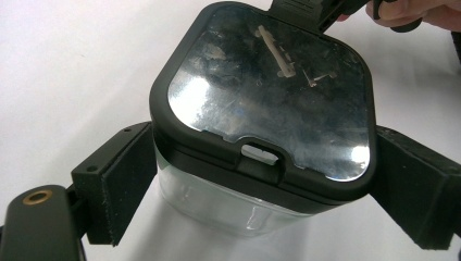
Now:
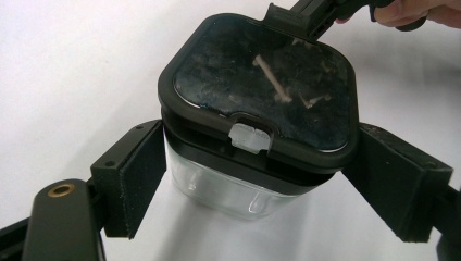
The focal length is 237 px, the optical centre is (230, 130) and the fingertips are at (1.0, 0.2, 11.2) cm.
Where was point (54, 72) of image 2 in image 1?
[18, 66]
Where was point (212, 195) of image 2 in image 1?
[207, 210]
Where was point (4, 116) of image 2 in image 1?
out of view
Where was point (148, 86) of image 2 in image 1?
[132, 85]
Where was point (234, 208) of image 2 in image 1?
[231, 224]
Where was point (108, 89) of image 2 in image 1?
[84, 88]
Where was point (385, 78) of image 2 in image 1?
[380, 81]
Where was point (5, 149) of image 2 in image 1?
out of view
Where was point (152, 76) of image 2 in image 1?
[137, 74]
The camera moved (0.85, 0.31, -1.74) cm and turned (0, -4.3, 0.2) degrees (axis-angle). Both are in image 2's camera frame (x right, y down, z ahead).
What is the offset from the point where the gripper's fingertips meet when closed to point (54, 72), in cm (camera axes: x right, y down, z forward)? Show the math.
Same point in image 1: (18, 66)
Lens distortion: small
With the camera's turn undone = (18, 66) rotated by (0, 4.3, -0.2) degrees = (48, 71)
Shift in x = 48 − 54 = -6 px, too small to triangulate
Depth ≈ 19.1 cm
Right of the camera ≈ -14.3 cm
Down from the camera ≈ -4.8 cm
Offset = (right, down, depth) − fingertips = (-14.3, -4.8, 19.1) − (1.0, 0.2, 11.2) = (-15.3, -5.0, 7.9) cm
Between the fingers? no
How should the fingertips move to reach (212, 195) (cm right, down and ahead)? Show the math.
Same point in image 1: (207, 210)
Lens distortion: small
With the camera's turn undone = (207, 210) rotated by (0, 4.3, -0.2) degrees = (225, 210)
Shift in y = 210 − 195 = 15 px
Pixels from centre = 210 − 130 = 80 px
Depth = (focal length × move down − pixels from centre × move ahead) / shift = (237 × 0.31 − 80 × (-1.74)) / 15 = (73.47 − (-139.2)) / 15 = 212.67 / 15 = 14.2 cm
Right of the camera = (x − centre x) × depth / focal length = (212 − 230) × 14.2 / 237 = -1.1 cm
Down from the camera = (y − centre y) × depth / focal length = (195 − 130) × 14.2 / 237 = 3.9 cm
Offset = (right, down, depth) − fingertips = (-1.1, 3.9, 14.2) − (1.0, 0.2, 11.2) = (-2.1, 3.7, 3.0) cm
Between the fingers? no
